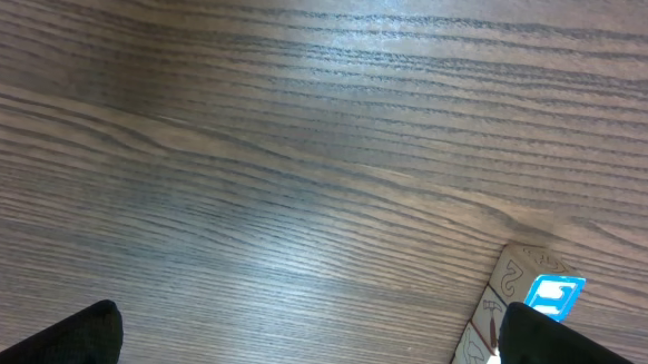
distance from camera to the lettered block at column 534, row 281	19.1 cm
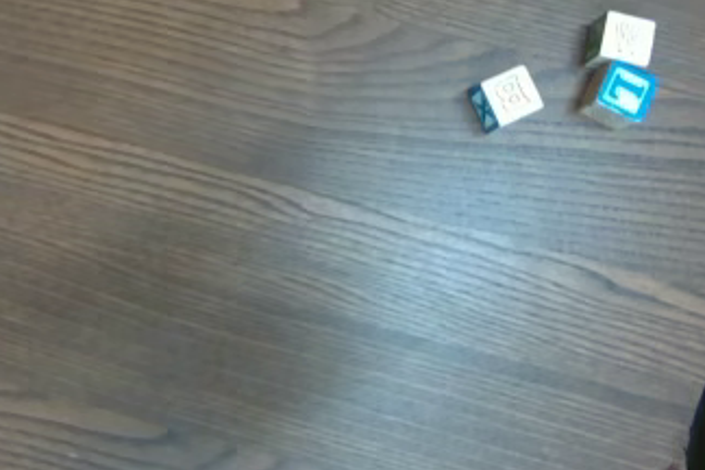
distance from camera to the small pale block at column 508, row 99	42.8 cm
